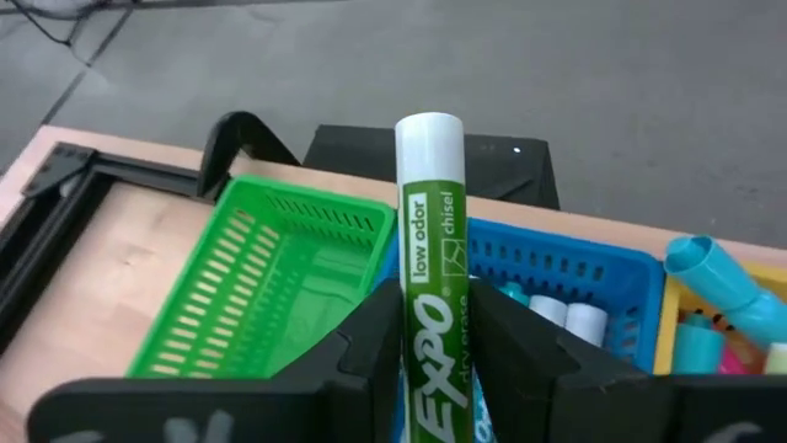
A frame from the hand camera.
With col = int(2 * x / width), which index would the green bin located at (266,289) get, column 0 or column 1?

Column 0.

If the green bin located at (266,289) were slid straight up to the top edge of the photo, would it still be in the right half?

No.

